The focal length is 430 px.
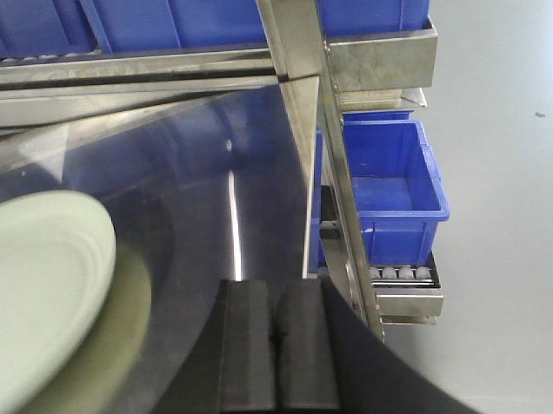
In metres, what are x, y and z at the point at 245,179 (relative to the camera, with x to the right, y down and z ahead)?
(-0.028, -0.025, 0.383)

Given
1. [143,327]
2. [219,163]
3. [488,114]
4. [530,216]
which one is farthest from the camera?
[488,114]

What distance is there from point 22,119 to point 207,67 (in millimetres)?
274

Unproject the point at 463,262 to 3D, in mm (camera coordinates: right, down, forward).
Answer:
(538, 160, 1259)

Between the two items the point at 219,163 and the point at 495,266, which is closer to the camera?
the point at 219,163

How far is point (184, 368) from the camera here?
0.084 meters

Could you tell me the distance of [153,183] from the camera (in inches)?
16.17

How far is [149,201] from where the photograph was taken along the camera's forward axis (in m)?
0.390

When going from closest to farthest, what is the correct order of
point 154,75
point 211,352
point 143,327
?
point 211,352
point 143,327
point 154,75

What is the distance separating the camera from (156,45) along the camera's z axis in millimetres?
578

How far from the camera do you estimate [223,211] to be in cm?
35.7

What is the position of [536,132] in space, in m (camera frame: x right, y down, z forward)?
(0.937, -0.271, 1.572)

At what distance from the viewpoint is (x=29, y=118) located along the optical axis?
59.9 cm

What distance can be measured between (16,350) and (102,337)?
0.195 ft

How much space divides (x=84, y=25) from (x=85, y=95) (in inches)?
4.64

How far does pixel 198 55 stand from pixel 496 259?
1066 millimetres

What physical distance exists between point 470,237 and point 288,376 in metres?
1.362

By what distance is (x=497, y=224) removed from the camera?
1.329m

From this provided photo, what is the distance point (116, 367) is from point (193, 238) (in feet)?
0.350

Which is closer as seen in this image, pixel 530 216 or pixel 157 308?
pixel 157 308

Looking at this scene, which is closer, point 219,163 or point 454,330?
point 219,163

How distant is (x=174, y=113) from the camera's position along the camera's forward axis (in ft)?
1.672

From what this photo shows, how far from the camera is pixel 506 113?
1685mm
